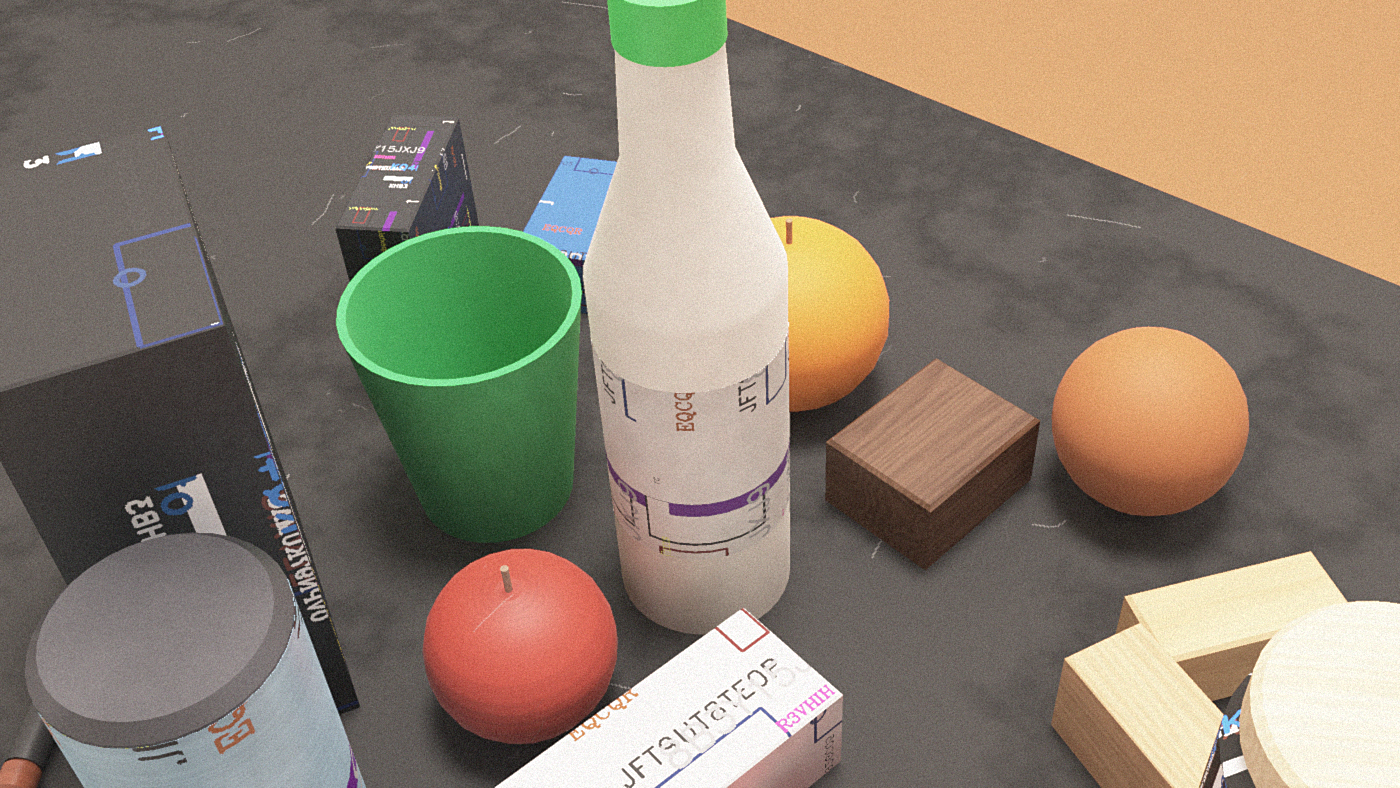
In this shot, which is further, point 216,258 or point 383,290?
point 216,258

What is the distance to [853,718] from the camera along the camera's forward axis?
48.7cm

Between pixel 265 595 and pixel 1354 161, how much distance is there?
5.845 feet

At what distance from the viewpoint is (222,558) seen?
38.8cm

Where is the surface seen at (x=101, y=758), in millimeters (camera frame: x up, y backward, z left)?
(-87, -358, 143)

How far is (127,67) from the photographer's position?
800 millimetres

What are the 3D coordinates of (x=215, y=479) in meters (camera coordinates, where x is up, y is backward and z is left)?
(-0.023, -0.411, 0.133)

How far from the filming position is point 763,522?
48.6cm

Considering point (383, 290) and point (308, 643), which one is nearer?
point (308, 643)

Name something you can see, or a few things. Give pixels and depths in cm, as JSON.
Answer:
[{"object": "cup", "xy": [463, 325], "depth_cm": 55.5}, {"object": "block", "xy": [930, 462], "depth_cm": 52.1}]

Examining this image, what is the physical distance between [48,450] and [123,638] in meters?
0.053

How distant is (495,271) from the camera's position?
542 millimetres

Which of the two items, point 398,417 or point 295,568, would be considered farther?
point 398,417

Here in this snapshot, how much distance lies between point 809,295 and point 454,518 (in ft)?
0.495

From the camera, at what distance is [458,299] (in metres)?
0.549

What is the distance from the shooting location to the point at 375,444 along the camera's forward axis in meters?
0.587

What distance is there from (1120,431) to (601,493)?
189 millimetres

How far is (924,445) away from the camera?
0.527 meters
